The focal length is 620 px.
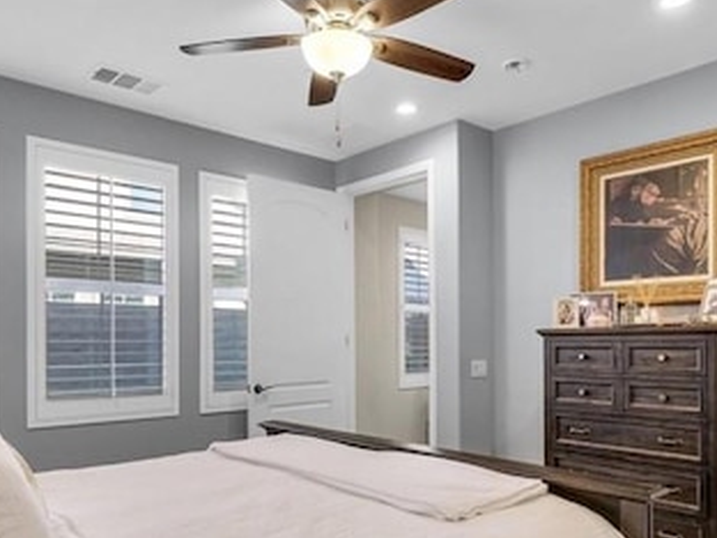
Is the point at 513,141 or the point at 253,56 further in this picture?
the point at 513,141

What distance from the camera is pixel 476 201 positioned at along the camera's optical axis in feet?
14.2

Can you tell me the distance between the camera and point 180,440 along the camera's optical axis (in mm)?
3952

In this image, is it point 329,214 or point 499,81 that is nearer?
point 499,81

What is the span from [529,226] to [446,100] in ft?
3.27

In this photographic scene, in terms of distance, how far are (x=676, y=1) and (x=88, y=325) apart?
137 inches

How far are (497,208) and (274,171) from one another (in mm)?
1666

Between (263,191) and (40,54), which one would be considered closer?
(40,54)

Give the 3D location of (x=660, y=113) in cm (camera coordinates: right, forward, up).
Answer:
(171, 364, 86)

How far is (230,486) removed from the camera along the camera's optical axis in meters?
2.01

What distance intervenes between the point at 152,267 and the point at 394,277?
8.29ft

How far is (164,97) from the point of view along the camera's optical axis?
152 inches

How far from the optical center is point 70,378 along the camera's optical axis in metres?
3.60

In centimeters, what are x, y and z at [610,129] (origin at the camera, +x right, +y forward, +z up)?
(152, 386, 82)

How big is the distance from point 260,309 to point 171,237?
0.75 metres

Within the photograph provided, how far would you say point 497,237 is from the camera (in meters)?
4.38

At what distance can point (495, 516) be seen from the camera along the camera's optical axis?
5.32 ft

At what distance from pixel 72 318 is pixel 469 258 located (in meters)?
2.55

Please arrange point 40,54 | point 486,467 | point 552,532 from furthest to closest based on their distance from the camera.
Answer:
1. point 40,54
2. point 486,467
3. point 552,532

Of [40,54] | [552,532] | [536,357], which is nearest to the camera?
[552,532]

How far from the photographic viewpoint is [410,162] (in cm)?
454

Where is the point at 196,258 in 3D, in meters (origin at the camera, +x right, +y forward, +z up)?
(-1.09, 4.20, 0.05)

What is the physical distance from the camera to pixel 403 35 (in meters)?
3.11
